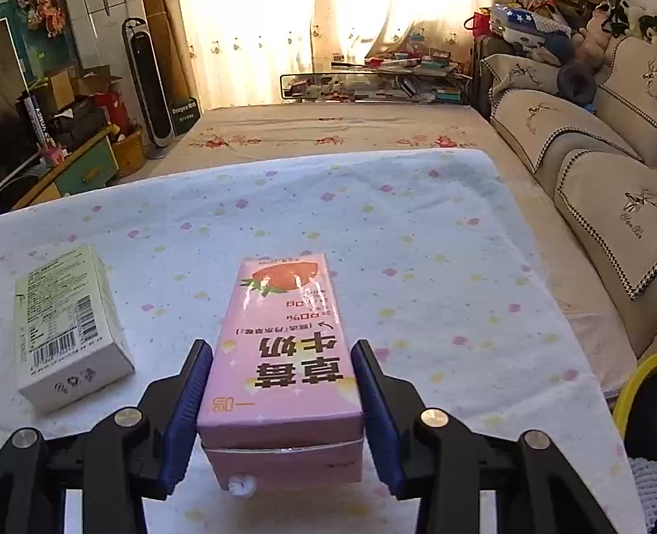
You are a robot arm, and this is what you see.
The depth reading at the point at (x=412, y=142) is 1.6 m.
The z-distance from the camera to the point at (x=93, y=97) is 1.6 m.
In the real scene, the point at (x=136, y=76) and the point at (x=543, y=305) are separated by 2.4 m, point to point.
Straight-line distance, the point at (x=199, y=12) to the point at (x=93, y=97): 1.1 m.
